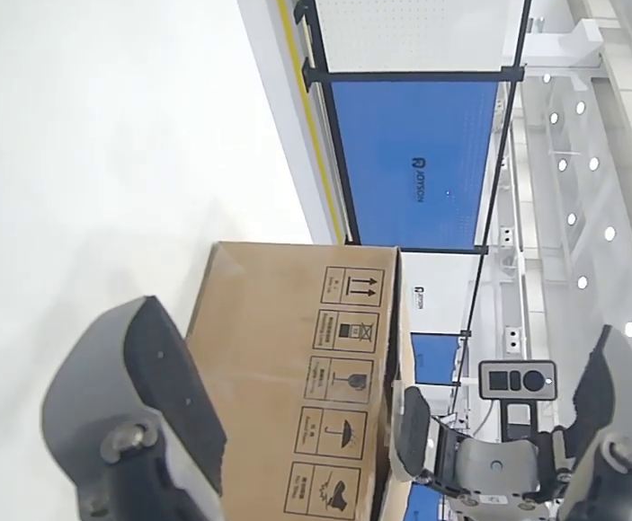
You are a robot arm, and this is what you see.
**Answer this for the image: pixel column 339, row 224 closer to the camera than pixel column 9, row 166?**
no

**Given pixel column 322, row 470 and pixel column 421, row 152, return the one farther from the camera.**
The farther one is pixel column 421, row 152.

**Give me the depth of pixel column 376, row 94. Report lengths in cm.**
Looks like 249 cm.

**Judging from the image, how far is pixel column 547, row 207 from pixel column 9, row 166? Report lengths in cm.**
approx 869 cm

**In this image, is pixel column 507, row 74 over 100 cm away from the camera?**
yes

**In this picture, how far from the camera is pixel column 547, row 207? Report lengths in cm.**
762 cm.

